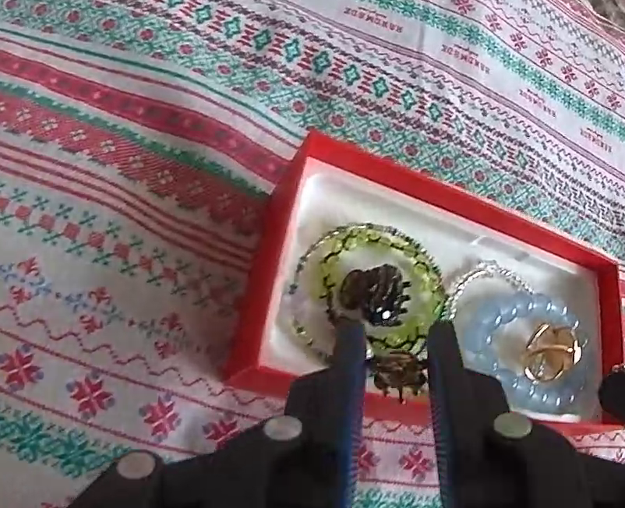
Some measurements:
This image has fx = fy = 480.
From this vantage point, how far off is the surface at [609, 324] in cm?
20.9 centimeters
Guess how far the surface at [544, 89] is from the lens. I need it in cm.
32.6 centimeters
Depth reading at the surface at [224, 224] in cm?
20.6 centimeters
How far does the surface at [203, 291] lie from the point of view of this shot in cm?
19.3 centimeters
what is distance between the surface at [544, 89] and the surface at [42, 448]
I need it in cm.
38.7 centimeters
